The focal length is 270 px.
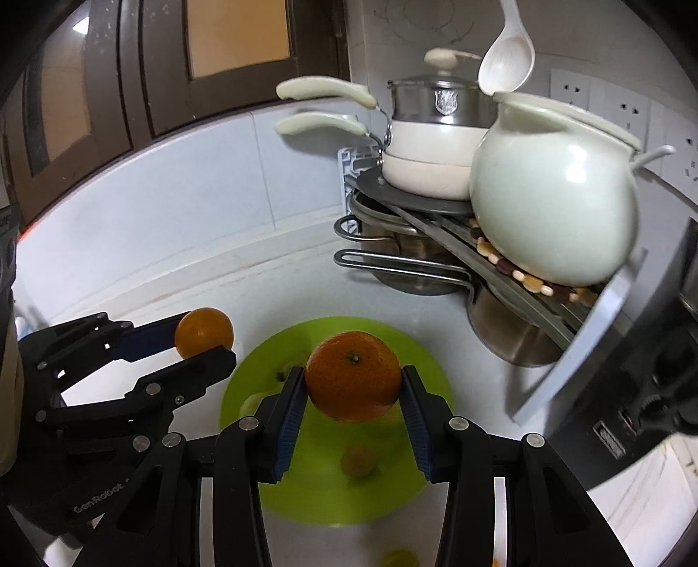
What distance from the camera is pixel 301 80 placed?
0.245 meters

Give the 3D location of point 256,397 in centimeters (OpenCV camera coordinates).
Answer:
(-8.3, 8.3, 20.8)

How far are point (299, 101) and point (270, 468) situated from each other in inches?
18.74

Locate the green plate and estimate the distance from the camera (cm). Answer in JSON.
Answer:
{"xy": [392, 475], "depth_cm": 18.3}

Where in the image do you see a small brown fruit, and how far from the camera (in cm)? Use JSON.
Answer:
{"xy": [358, 462], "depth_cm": 18.4}

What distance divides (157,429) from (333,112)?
0.436m

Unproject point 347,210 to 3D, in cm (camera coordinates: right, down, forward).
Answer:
(-1.0, -14.8, 42.9)

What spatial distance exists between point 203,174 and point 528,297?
429mm

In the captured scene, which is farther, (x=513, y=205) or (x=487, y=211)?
(x=487, y=211)

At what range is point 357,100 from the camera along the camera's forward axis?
26.5 cm

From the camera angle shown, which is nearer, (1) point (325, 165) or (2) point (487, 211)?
(2) point (487, 211)

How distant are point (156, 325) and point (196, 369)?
0.144ft

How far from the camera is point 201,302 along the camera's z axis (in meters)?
0.381

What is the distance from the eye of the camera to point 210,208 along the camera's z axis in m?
0.366

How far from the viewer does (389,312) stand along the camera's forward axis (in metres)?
0.341

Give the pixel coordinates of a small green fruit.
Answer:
(399, 558)

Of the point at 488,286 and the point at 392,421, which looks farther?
the point at 488,286

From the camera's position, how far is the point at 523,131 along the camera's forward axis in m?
0.119

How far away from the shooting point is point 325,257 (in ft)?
1.451

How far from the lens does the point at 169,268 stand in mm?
381
